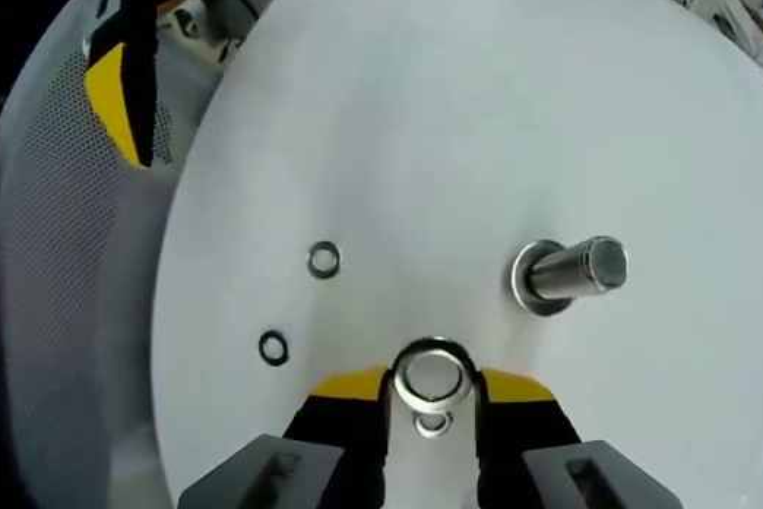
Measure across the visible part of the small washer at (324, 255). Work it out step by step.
Actual span: about 1.9 cm
Endpoints: (324, 240), (324, 278)
Apparent span = 278 - 240 = 38 px
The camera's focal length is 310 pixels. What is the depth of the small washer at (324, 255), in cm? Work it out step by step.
Depth = focal length * actual span / apparent span = 310 * 1.9 / 38 = 15.5 cm
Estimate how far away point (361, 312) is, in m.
0.146
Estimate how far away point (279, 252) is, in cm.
15.3
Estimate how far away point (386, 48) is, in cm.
18.2
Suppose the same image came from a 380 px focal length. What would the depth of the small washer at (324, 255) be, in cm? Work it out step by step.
Depth = focal length * actual span / apparent span = 380 * 1.9 / 38 = 19.0 cm
